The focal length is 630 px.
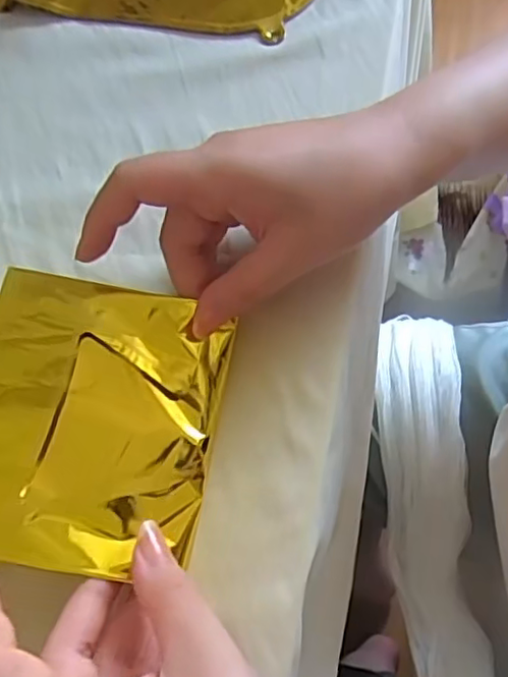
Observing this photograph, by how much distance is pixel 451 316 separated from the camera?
0.95 metres

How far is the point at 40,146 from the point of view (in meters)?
0.39

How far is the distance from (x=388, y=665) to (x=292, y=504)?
2.275ft

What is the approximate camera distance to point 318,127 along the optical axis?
10.83 inches

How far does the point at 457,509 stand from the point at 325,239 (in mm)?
308

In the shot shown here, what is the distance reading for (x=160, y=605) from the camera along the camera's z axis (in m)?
0.24

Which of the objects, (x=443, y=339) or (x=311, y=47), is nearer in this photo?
(x=311, y=47)

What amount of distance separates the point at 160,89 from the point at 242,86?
0.05 m

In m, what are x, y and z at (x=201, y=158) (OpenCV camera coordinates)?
(-0.020, -0.075, 0.262)

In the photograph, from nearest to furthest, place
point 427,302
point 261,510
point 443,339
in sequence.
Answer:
1. point 261,510
2. point 443,339
3. point 427,302

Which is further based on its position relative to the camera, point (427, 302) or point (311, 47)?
point (427, 302)

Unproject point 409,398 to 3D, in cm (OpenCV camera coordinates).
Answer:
(12.9, 4.9, 50.3)

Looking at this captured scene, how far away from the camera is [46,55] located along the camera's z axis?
41.2 cm

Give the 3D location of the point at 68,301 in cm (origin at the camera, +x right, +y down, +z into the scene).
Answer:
(-8.2, -1.7, 29.9)

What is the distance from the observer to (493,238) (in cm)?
87.0

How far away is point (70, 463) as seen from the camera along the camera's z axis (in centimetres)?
28.3

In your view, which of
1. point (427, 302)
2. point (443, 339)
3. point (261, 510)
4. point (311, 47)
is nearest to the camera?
point (261, 510)

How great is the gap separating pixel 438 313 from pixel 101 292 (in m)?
0.75

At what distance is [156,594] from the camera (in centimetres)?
24.1

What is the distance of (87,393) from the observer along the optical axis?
292 mm

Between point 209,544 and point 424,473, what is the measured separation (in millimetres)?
255

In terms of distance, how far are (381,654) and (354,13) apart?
0.82 metres
